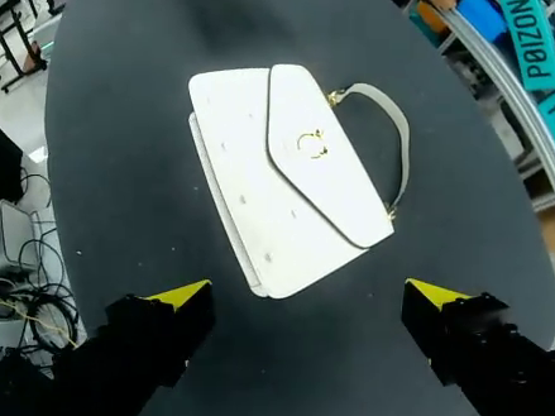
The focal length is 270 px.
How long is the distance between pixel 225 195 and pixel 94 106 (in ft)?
0.723

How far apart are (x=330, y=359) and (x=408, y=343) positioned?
3.69 inches

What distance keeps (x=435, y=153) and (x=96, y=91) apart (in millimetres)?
461

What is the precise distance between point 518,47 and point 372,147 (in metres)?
0.790

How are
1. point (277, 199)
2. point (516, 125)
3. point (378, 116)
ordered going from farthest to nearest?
point (516, 125) > point (378, 116) > point (277, 199)

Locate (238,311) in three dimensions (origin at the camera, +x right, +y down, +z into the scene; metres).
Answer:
(-0.036, 0.093, 0.226)

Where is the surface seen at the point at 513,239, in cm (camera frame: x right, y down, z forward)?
(39.1, 6.5, 31.6)

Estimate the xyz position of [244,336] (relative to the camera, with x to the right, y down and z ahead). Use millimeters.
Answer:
(-32, 116, 220)

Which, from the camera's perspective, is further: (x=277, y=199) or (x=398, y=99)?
(x=398, y=99)

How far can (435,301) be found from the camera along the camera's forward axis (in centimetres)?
7.7

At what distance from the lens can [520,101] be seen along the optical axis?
55.7 centimetres

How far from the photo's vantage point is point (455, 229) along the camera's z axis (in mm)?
294

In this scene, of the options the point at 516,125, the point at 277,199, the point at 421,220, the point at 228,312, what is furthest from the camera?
the point at 516,125

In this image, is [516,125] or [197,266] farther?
[516,125]

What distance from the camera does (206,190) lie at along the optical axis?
0.250 metres

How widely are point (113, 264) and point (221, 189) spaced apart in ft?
0.442

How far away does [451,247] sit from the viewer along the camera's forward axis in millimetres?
286

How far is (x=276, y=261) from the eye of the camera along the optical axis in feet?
0.619

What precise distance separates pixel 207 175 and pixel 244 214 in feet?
0.259

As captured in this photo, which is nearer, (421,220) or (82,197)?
(82,197)

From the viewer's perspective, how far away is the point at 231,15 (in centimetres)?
32.5

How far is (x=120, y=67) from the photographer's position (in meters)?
0.269

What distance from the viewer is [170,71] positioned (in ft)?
0.917
